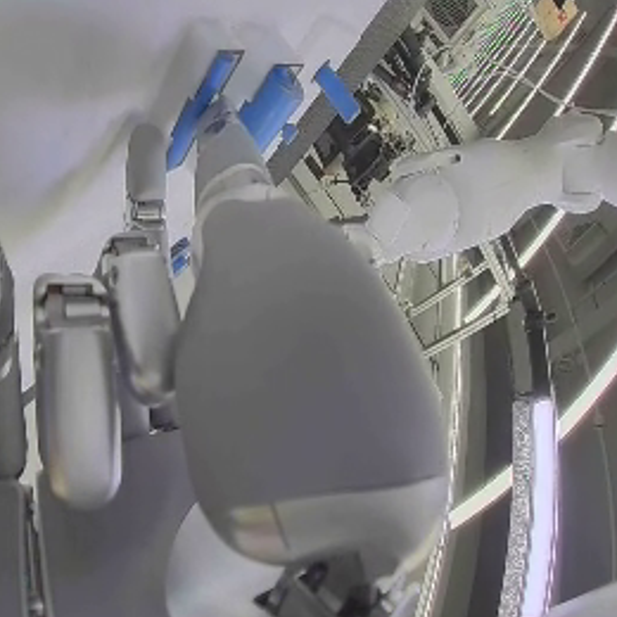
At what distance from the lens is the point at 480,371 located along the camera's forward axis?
9.460 feet

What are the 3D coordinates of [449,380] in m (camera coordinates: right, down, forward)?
(1.273, 0.532, 2.832)

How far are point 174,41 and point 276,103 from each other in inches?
2.00

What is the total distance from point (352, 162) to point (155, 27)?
1.936m

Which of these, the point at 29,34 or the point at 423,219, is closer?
the point at 29,34

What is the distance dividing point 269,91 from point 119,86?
62 millimetres

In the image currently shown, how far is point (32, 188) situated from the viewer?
6.9 cm

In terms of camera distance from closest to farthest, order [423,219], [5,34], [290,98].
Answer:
[5,34] → [290,98] → [423,219]

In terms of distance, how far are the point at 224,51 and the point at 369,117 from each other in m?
1.828

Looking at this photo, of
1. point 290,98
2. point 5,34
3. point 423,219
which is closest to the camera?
point 5,34

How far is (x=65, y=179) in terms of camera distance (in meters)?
0.080

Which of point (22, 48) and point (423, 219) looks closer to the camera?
point (22, 48)

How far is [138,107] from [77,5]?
48 mm

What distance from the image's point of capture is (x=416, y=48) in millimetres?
638

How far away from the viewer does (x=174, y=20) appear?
0.229 feet

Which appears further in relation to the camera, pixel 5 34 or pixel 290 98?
pixel 290 98

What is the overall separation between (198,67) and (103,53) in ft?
0.153

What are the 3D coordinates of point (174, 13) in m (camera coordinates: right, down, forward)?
(-0.033, -0.066, 0.067)

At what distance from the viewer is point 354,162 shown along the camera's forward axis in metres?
1.872

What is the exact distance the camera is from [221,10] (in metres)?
0.084

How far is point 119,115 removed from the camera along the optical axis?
0.267ft

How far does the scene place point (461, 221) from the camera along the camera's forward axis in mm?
413

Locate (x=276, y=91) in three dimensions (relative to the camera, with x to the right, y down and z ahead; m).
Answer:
(-0.010, -0.069, 0.116)
